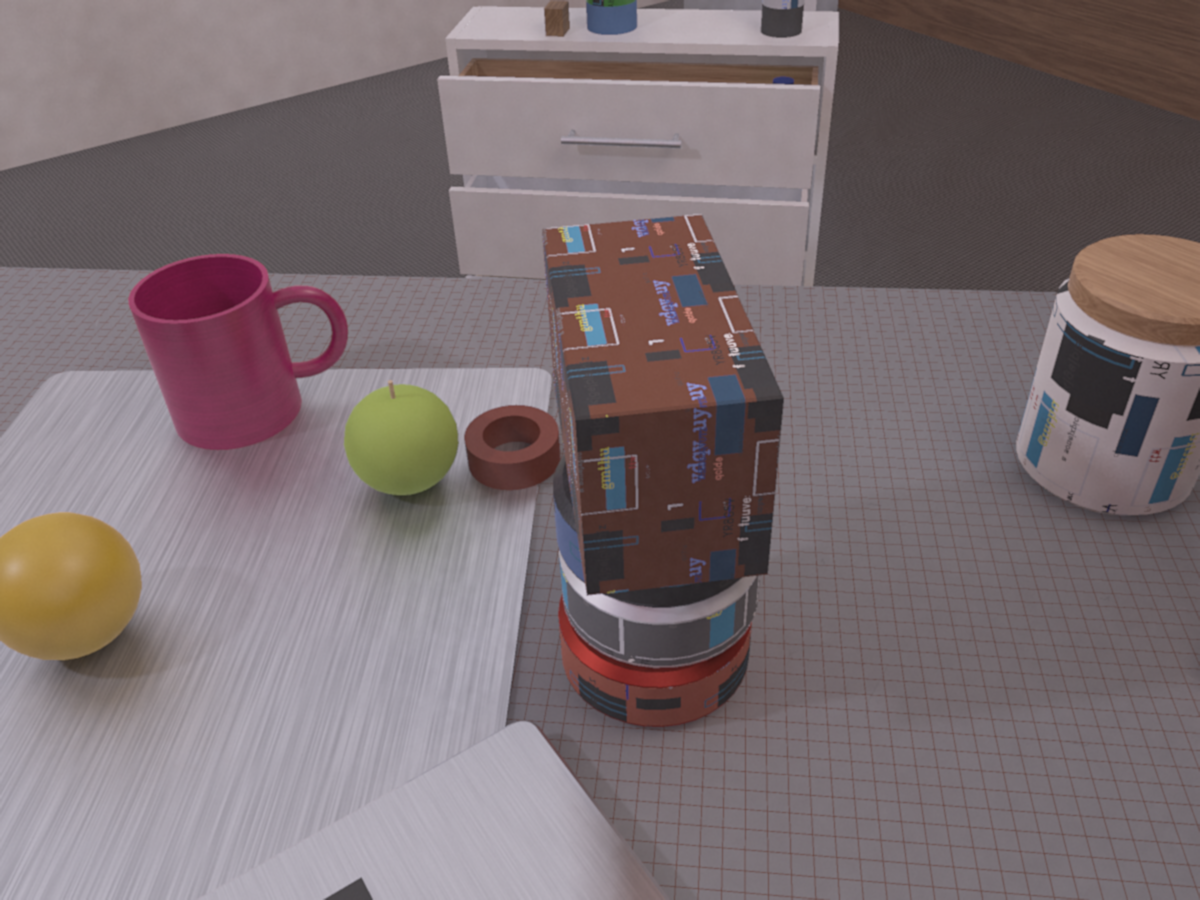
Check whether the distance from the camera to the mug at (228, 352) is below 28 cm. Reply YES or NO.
NO.
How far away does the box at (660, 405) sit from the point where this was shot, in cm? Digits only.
31.6
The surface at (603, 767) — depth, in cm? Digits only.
43.1
